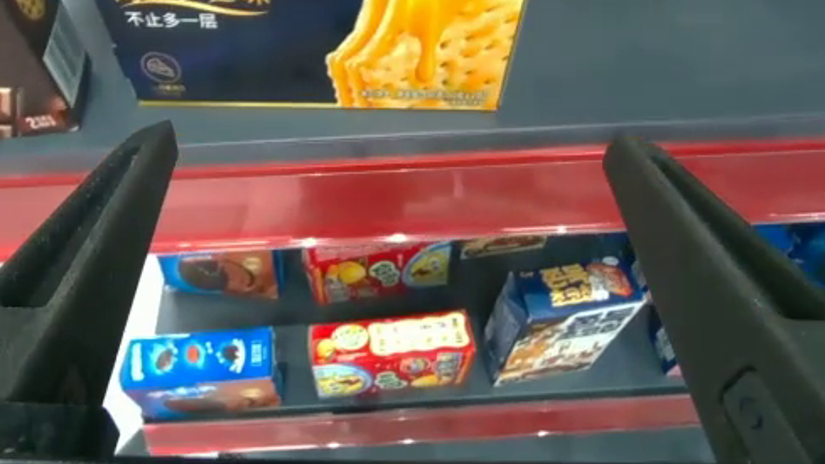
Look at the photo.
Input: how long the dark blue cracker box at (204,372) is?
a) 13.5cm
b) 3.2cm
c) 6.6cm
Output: a
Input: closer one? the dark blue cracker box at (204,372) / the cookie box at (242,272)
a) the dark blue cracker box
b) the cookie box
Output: a
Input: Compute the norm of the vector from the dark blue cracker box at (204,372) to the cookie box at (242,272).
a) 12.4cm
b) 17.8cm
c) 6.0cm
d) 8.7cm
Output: a
